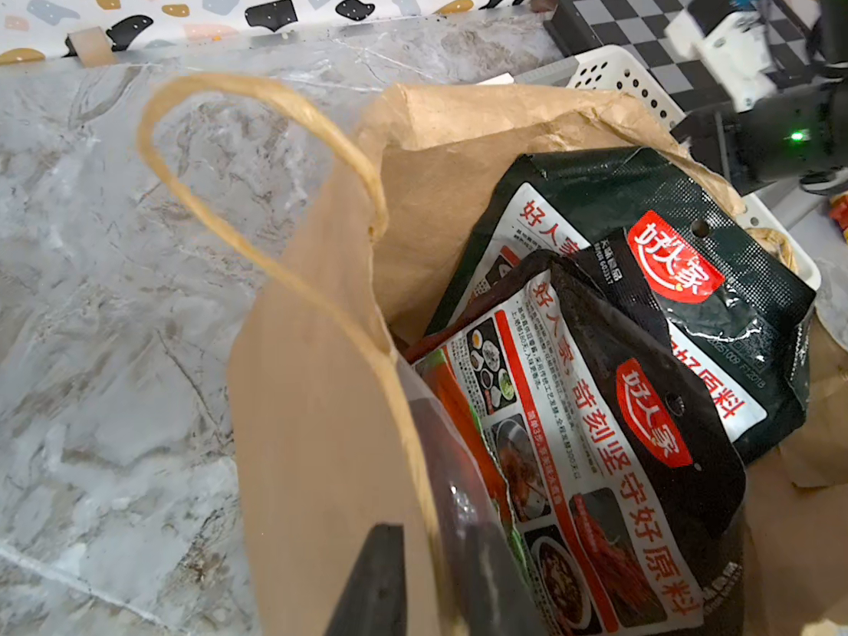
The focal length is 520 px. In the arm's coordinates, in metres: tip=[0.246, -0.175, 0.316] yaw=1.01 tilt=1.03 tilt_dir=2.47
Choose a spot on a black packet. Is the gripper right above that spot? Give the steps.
Black packet: at (737, 307)
Where the gripper would land: (441, 549)
Error right in the image ≈ 0.160 m
Error up in the image ≈ 0.103 m
Image right, in the arm's axes = (cos(yaw), sin(yaw)) = (cos(1.01), sin(1.01)) = (0.532, 0.847)
Image up, in the arm's axes = (-sin(yaw), cos(yaw)) = (-0.847, 0.532)
Move = error right × image right + error up × image up = 0.160 × (0.532, 0.847) + 0.103 × (-0.847, 0.532) = (-0.002, 0.190) m
Target = tip + move = (0.246, -0.175) + (-0.002, 0.190) = (0.244, 0.015) m
Length of the move = √((-0.002)² + 0.190²) = 0.190 m
Lined up (within 0.02 m)? 0.190 ≥ 0.02, so no
